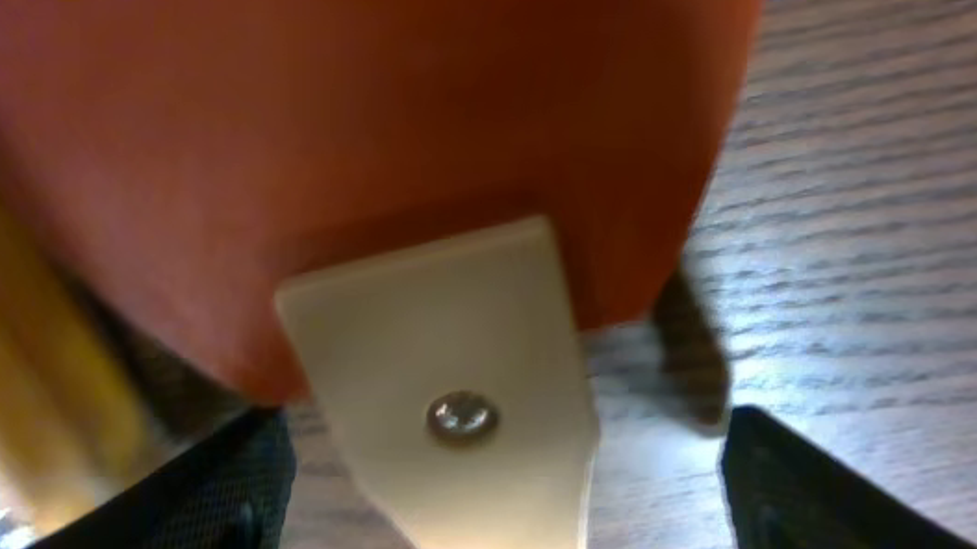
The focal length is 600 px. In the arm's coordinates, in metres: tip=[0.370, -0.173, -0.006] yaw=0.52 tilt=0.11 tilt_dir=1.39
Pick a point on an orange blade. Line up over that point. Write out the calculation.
Orange blade: pixel (345, 89)
Spot straight below the gripper: (503, 435)
Offset right in the picture ≈ -0.019 m
Offset up in the picture ≈ 0.056 m
Picture right, in the arm's axes = (cos(yaw), sin(yaw)) = (cos(0.52), sin(0.52)) = (0.868, 0.497)
Picture up, in the arm's axes = (-sin(yaw), cos(yaw)) = (-0.497, 0.868)
Move = offset right × picture right + offset up × picture up = -0.019 × (0.868, 0.497) + 0.056 × (-0.497, 0.868) = (-0.044, 0.039) m
Goal = tip + move = (0.370, -0.173) + (-0.044, 0.039) = (0.326, -0.134) m
Length of the move = √((-0.044)² + 0.039²) = 0.059 m
Lined up to begin with (within 0.02 m)? 0.059 ≥ 0.02, so no
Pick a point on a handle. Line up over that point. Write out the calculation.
Handle: pixel (456, 384)
Spot straight below the gripper: (503, 435)
Offset right in the picture ≈ -0.007 m
Offset up in the picture ≈ 0.022 m
Picture right, in the arm's axes = (cos(yaw), sin(yaw)) = (cos(0.52), sin(0.52)) = (0.868, 0.497)
Picture up, in the arm's axes = (-sin(yaw), cos(yaw)) = (-0.497, 0.868)
Move = offset right × picture right + offset up × picture up = -0.007 × (0.868, 0.497) + 0.022 × (-0.497, 0.868) = (-0.017, 0.016) m
Goal = tip + move = (0.370, -0.173) + (-0.017, 0.016) = (0.353, -0.157) m
Length of the move = √((-0.017)² + 0.016²) = 0.023 m
Lined up to begin with (within 0.02 m)? 0.023 ≥ 0.02, so no
